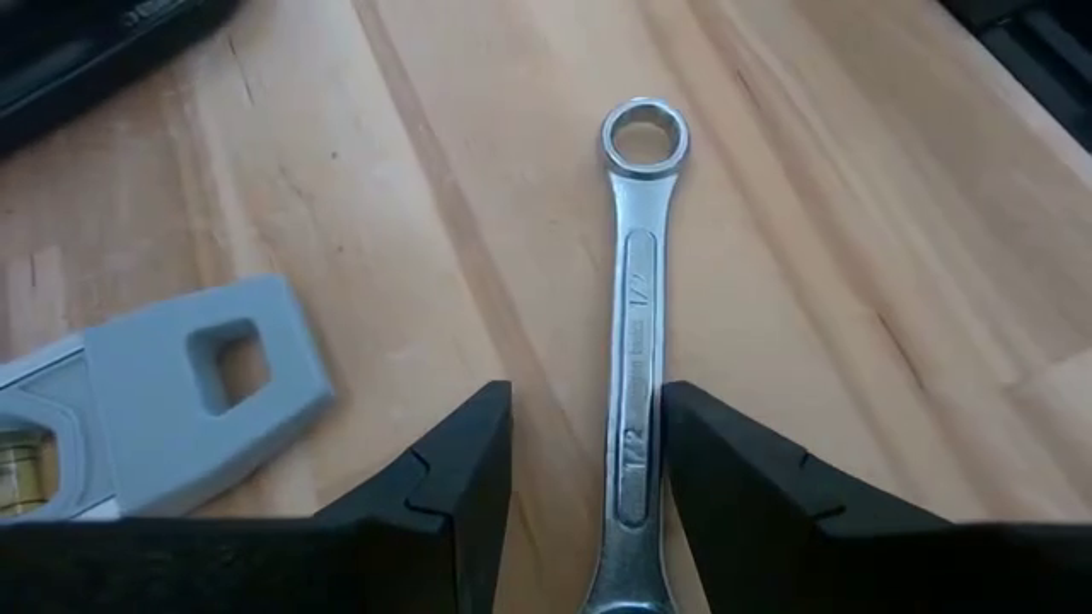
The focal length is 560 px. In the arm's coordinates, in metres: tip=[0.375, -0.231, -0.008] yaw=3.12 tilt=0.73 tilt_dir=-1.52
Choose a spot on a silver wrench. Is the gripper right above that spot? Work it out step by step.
Silver wrench: at (635, 307)
Spot straight below the gripper: (601, 408)
Offset right in the image ≈ 0.007 m
Offset up in the image ≈ 0.018 m
Image right, in the arm's axes = (cos(yaw), sin(yaw)) = (cos(3.12), sin(3.12)) = (-1.000, 0.022)
Image up, in the arm's axes = (-sin(yaw), cos(yaw)) = (-0.022, -1.000)
Move = offset right × image right + offset up × image up = 0.007 × (-1.000, 0.022) + 0.018 × (-0.022, -1.000) = (-0.007, -0.018) m
Target = tip + move = (0.375, -0.231) + (-0.007, -0.018) = (0.368, -0.249) m
Length of the move = √((-0.007)² + (-0.018)²) = 0.019 m
Lined up (within 0.02 m)? 0.019 < 0.02, so yes
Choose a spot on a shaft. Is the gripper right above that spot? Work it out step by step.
Shaft: at (640, 461)
Spot straight below the gripper: (601, 408)
Offset right in the image ≈ 0.006 m
Offset up in the image ≈ -0.011 m
Image right, in the arm's axes = (cos(yaw), sin(yaw)) = (cos(3.12), sin(3.12)) = (-1.000, 0.022)
Image up, in the arm's axes = (-sin(yaw), cos(yaw)) = (-0.022, -1.000)
Move = offset right × image right + offset up × image up = 0.006 × (-1.000, 0.022) + (-0.011) × (-0.022, -1.000) = (-0.006, 0.011) m
Target = tip + move = (0.375, -0.231) + (-0.006, 0.011) = (0.369, -0.220) m
Length of the move = √((-0.006)² + 0.011²) = 0.013 m
Lined up (within 0.02 m)? 0.013 < 0.02, so yes
